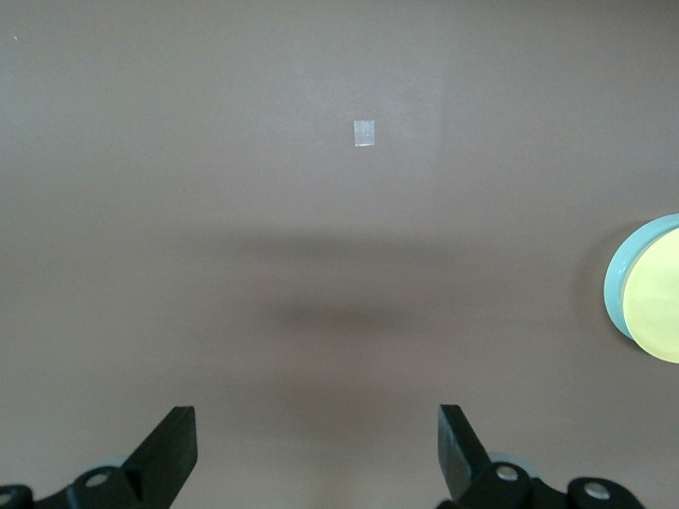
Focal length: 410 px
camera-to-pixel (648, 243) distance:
0.500 m
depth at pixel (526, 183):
0.506 m
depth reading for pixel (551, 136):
0.493 m
